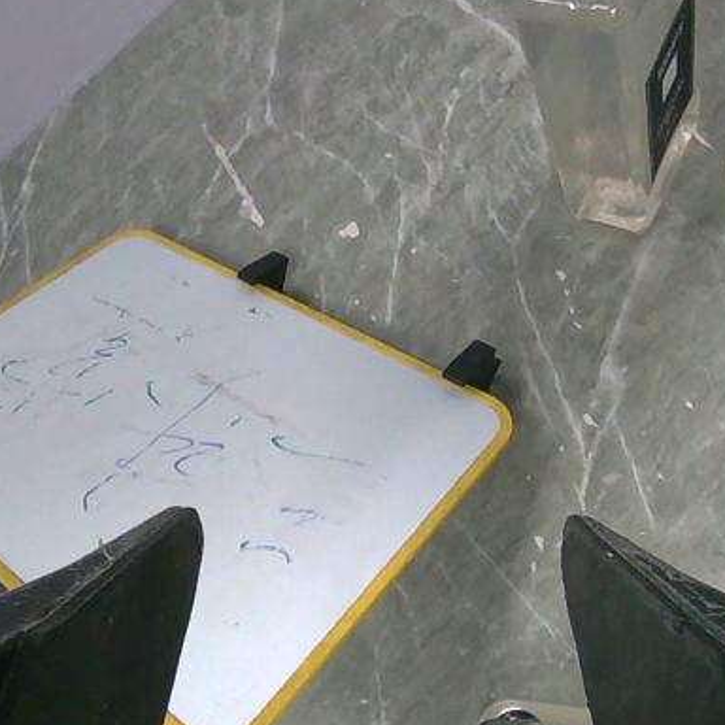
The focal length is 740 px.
Q: Is the bottle located at [606, 40] to the gripper's left or to its right?
A: Right.
Q: How far ahead along the tool axis is the bottle located at [606, 40] from the TCP?
A: 193 mm.
